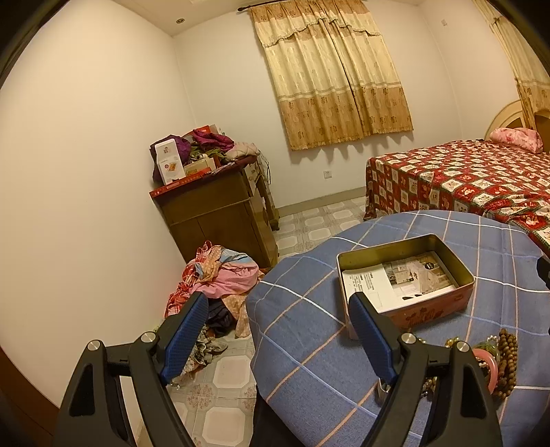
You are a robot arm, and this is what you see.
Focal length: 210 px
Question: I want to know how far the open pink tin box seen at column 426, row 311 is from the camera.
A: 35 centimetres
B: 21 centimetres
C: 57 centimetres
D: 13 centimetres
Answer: B

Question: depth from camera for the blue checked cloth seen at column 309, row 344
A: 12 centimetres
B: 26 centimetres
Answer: B

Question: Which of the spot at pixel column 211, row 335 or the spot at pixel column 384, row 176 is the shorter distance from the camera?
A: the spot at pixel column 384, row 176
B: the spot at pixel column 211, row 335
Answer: B

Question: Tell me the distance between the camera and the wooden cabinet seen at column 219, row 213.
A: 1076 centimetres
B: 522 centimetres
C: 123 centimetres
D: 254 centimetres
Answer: C

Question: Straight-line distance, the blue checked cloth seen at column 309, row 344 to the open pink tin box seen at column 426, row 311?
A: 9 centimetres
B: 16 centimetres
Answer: B

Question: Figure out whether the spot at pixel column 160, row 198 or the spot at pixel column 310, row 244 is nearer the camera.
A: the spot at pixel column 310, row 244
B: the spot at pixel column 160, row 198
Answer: B

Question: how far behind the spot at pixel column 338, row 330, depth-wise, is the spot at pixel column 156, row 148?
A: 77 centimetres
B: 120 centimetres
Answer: A

